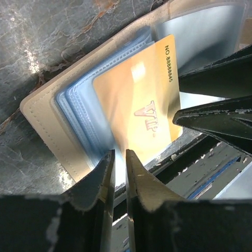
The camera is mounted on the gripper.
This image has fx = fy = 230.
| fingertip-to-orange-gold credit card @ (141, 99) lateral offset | Right 13 mm |
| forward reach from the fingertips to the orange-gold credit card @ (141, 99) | 19 mm |
